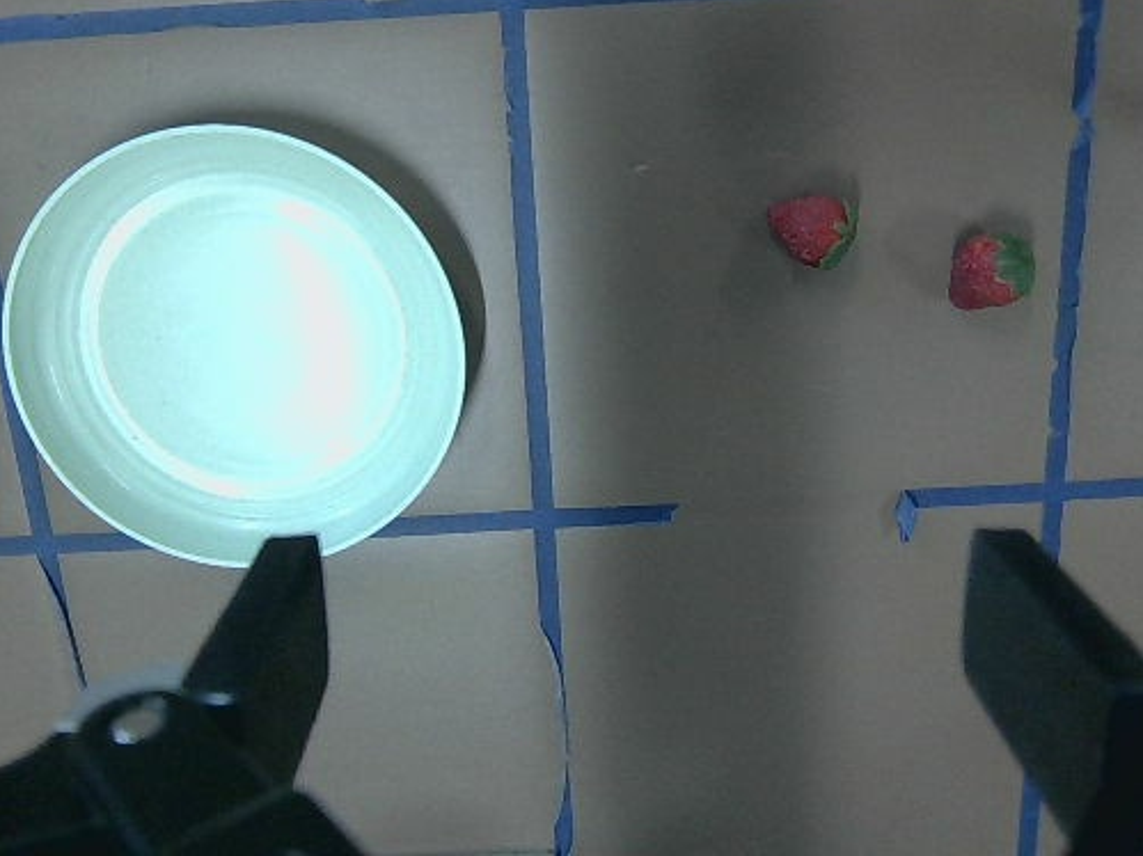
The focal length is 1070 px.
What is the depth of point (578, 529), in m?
0.51
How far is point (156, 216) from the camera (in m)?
0.46
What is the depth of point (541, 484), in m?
0.50
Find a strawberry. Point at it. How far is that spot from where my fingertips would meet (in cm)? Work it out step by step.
Where the fingertips would meet: at (643, 562), depth ~ 15.9 cm
Strawberry: at (814, 227), depth ~ 43.9 cm
Forward = object depth - fingertip depth = 43.9 - 15.9 = 28.0 cm
Right of the fingertips ~ 9.0 cm
Down from the fingertips ~ -6.9 cm
Distance = sqrt(forward**2 + right**2 + down**2) = sqrt(28.0**2 + 9.0**2 + (-6.9)**2) = 30.2 cm
